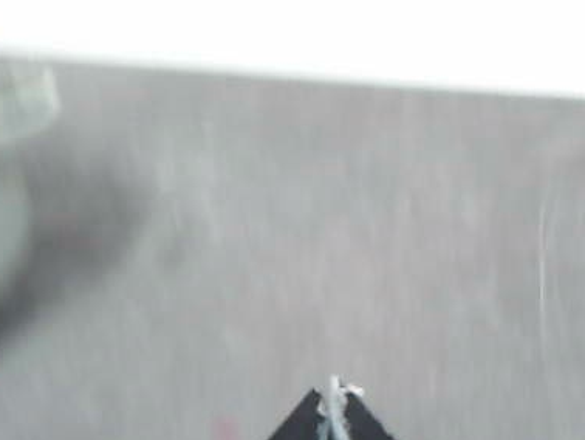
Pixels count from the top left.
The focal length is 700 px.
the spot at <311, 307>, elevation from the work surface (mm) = 0
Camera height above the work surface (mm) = 230
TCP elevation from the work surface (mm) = 134
